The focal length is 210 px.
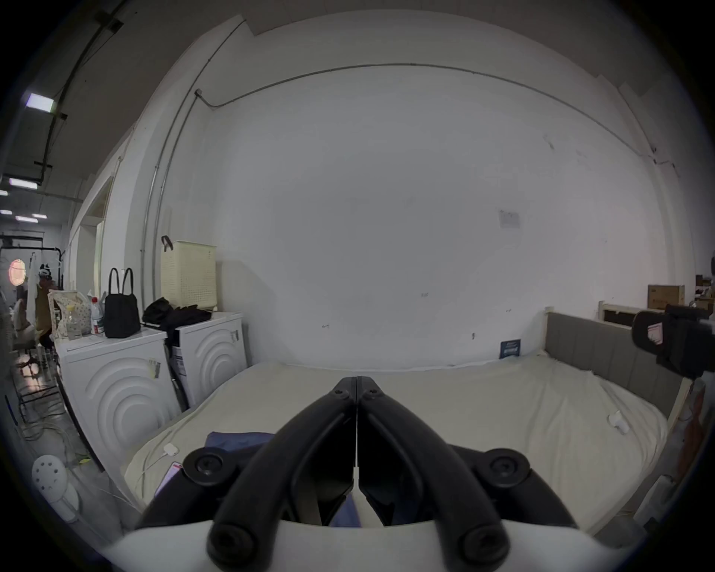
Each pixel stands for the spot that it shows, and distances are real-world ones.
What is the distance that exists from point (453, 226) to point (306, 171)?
111.7 cm

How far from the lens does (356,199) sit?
4.402 ft

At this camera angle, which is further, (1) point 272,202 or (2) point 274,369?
(1) point 272,202

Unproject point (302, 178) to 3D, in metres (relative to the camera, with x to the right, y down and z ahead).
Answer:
(-0.406, -0.792, 1.391)

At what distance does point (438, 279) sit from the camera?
4.211 ft

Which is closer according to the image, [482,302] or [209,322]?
[209,322]

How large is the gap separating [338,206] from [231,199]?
0.96 m

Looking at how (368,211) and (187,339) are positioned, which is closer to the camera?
(187,339)

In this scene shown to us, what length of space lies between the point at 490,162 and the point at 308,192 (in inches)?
54.77

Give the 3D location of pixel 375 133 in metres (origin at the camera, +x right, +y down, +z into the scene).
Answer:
(0.134, -1.153, 1.314)

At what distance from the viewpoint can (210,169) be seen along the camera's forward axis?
1.53 meters

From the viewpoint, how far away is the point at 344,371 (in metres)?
1.23

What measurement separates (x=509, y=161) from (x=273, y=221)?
1.89 m

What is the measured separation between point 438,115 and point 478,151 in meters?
0.43

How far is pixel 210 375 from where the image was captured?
0.95 metres

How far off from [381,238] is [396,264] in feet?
0.64

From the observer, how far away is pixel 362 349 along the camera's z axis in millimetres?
1349

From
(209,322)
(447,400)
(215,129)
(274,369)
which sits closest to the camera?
(447,400)

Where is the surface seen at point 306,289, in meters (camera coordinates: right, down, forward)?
(-0.348, 0.021, 1.398)

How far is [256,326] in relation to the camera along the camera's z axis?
4.806 feet

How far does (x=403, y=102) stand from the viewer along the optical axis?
1.28 metres

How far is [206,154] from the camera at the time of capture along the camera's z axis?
1.54 m

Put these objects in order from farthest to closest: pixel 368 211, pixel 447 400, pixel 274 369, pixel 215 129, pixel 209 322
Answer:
pixel 215 129 > pixel 368 211 > pixel 274 369 > pixel 209 322 > pixel 447 400
